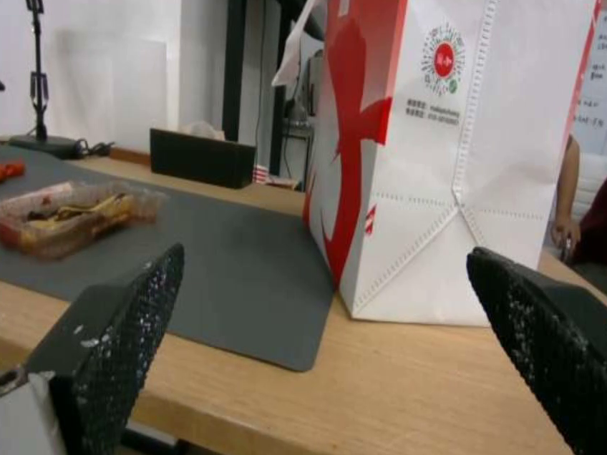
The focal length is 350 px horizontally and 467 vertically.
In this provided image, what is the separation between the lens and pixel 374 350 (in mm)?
299

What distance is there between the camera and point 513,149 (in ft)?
1.073

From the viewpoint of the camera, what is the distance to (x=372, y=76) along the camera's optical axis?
0.314 meters

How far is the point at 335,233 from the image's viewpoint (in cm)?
39.1

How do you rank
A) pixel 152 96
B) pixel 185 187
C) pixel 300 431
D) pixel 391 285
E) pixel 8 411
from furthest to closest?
pixel 152 96
pixel 185 187
pixel 391 285
pixel 300 431
pixel 8 411

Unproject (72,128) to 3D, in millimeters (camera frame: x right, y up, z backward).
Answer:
(-671, 215, -991)

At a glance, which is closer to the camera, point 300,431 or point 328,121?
point 300,431

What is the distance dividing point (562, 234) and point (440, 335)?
163.9 cm

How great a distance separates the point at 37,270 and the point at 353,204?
0.322 m

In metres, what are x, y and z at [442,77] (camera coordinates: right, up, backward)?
(0.119, 0.096, -0.302)

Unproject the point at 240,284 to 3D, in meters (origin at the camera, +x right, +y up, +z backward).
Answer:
(-0.070, -0.047, -0.379)

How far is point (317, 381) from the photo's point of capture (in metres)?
0.253

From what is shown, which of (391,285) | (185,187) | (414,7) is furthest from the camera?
(185,187)

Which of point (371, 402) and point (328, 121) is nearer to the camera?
point (371, 402)

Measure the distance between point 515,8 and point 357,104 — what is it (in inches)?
5.60

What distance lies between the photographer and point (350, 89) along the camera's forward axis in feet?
1.163

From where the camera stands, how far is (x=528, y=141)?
1.073 feet

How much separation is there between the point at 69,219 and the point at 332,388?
343 millimetres

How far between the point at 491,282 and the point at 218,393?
0.180 meters

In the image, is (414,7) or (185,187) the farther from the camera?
(185,187)

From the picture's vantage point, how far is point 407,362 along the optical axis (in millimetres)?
291

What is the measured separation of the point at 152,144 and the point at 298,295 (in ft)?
1.944

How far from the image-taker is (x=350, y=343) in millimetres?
305
